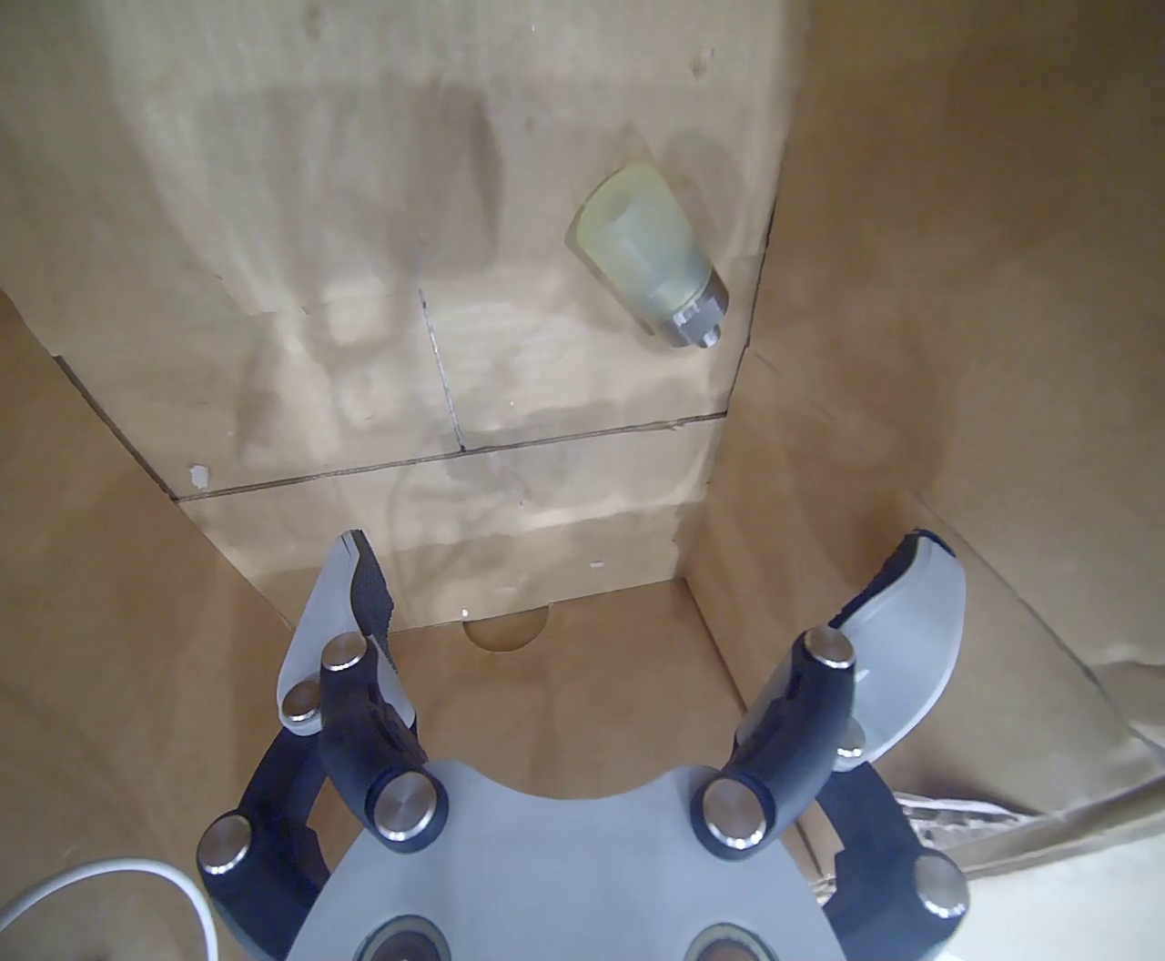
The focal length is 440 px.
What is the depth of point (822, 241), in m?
0.122
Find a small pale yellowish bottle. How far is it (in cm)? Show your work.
Pixel: (648, 263)
Edges: (618, 300), (694, 230)
Apparent size = √((694 − 618)² + (300 − 230)²) = 103 px
Physical size ≈ 3.1 cm
Depth = focal length × physical size ÷ apparent size = 440 × 3.1 ÷ 103 = 13.2 cm
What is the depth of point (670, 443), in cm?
19.1
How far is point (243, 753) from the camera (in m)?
0.178
